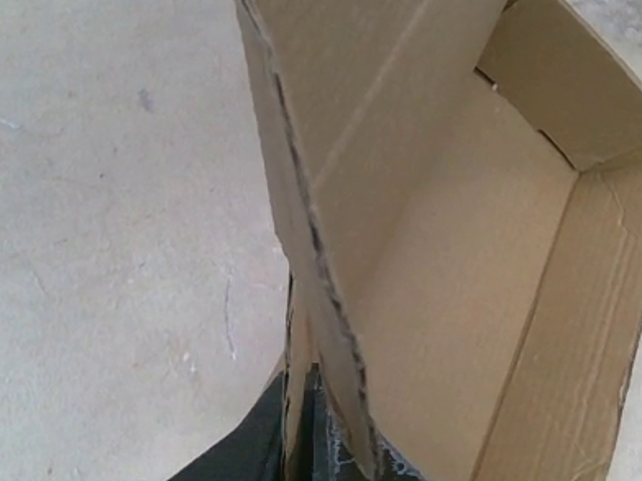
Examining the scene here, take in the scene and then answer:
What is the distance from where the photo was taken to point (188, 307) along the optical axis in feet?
0.867

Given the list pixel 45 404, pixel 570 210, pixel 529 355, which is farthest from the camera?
pixel 570 210

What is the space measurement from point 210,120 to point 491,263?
0.129 m

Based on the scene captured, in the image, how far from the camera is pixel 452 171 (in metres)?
0.279

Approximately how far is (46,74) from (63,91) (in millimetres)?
10

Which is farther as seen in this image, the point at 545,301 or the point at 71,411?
the point at 545,301

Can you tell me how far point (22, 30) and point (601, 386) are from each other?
10.57 inches

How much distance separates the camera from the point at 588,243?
285 millimetres

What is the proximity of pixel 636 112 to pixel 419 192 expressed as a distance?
0.096 m

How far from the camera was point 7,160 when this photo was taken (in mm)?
274

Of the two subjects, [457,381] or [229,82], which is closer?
[457,381]

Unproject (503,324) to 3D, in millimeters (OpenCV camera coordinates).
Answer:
(71, 32, 270)

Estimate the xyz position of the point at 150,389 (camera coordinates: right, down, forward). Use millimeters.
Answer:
(-60, 53, 250)

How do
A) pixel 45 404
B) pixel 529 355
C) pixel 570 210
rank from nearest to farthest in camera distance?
1. pixel 45 404
2. pixel 529 355
3. pixel 570 210

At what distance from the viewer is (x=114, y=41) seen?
0.305 m

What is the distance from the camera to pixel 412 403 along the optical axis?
0.243 m

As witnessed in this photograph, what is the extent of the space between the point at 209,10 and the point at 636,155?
0.645 ft

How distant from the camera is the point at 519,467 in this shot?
0.798 feet

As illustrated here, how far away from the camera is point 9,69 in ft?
0.951

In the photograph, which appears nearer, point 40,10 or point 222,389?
point 222,389

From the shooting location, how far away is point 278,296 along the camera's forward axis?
272 millimetres

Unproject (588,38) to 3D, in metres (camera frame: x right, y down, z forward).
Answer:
(0.102, -0.077, 0.266)

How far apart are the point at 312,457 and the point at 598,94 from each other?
236 millimetres
